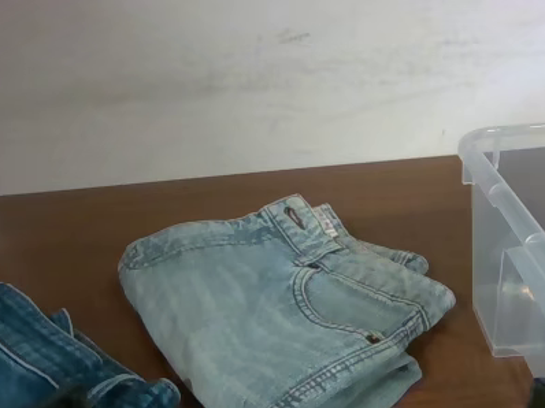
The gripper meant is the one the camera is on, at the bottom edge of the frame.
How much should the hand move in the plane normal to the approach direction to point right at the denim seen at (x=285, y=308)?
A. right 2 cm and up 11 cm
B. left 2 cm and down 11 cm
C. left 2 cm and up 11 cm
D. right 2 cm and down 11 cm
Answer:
B
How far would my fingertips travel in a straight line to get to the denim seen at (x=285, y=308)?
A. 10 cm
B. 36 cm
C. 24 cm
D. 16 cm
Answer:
C
